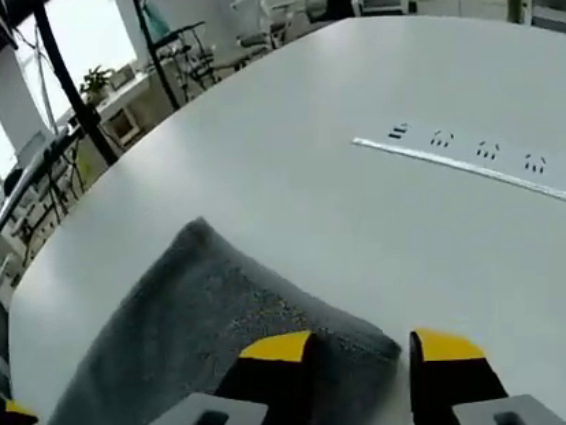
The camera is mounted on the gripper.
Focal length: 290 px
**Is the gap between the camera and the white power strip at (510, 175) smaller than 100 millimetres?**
no

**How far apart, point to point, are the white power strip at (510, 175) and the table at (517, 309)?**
108 millimetres

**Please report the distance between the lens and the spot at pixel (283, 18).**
2802 millimetres

